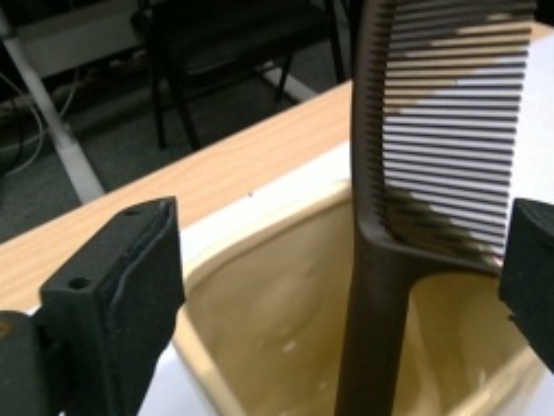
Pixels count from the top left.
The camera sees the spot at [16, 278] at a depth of 32.7 cm.
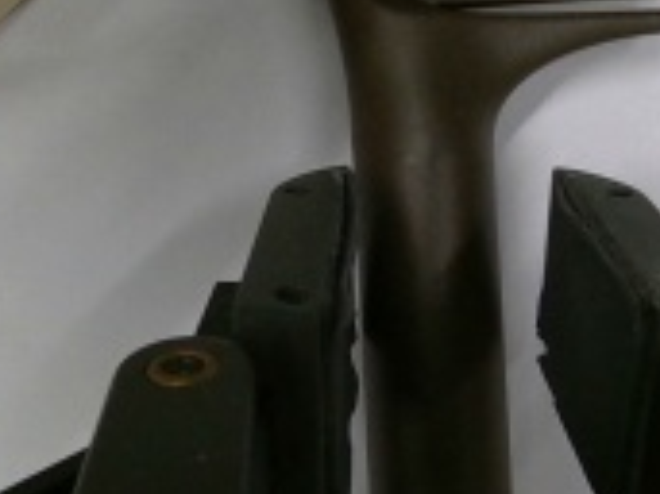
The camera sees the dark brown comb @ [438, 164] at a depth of 9.4 cm.
